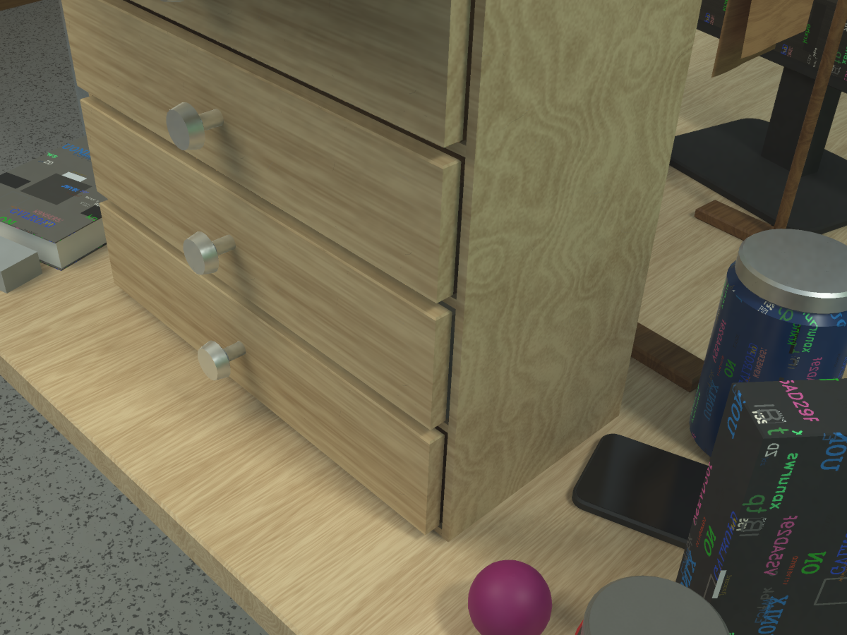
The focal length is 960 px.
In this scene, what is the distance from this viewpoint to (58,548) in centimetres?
134.4

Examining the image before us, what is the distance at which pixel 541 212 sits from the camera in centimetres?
49.6

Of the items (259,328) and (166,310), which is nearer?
(259,328)

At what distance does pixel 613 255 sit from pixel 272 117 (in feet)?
0.708

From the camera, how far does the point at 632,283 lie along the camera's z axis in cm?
60.8

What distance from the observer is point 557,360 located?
583mm

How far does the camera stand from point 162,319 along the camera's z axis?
746 millimetres

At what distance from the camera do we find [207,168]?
61.4cm

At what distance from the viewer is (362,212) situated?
0.496 meters

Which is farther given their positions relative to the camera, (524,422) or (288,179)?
(524,422)

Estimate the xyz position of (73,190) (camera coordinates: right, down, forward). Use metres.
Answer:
(-0.321, -0.116, 0.875)

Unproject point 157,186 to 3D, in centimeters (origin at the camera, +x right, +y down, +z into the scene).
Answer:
(-18.4, -9.1, 66.0)

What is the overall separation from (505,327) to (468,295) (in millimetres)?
48

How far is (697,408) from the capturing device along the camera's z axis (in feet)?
2.141

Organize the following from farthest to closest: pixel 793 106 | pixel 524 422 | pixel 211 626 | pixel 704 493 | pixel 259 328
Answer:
pixel 211 626 → pixel 793 106 → pixel 259 328 → pixel 524 422 → pixel 704 493

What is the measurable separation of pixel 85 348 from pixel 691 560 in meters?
0.476

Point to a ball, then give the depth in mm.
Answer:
(509, 600), 502 mm

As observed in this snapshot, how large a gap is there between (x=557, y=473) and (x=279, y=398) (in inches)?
7.64
